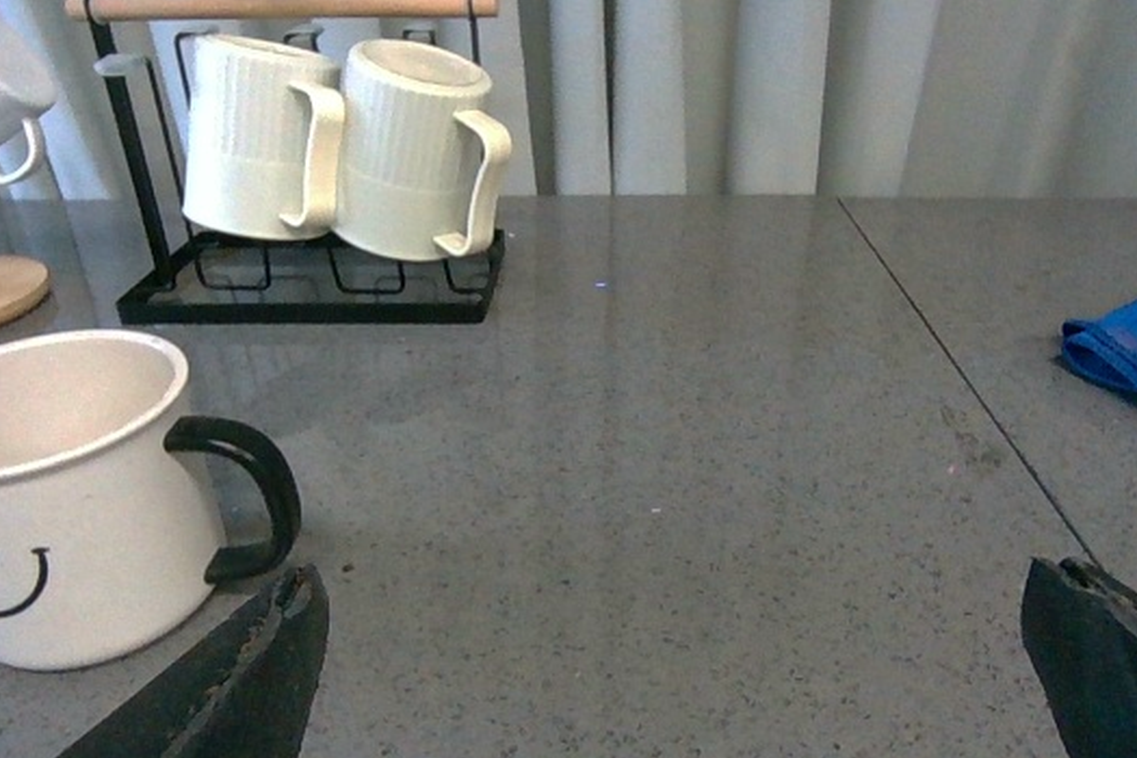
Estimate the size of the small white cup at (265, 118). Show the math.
Real span ≈ 10.1 cm
Opposite edges: (254, 236), (273, 44)
Span in pixels = √((273 − 254)² + (236 − 44)²) = 193 px
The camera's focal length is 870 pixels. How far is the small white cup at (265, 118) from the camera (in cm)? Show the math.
Distance from the camera = focal length × real span / span in pixels = 870 × 10.1 / 193 = 45.5 cm
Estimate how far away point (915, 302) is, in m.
0.543
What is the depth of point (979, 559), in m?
0.335
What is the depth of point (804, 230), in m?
0.662
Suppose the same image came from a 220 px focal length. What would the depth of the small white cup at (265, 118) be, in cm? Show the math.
Distance from the camera = focal length × real span / span in pixels = 220 × 10.1 / 193 = 11.5 cm
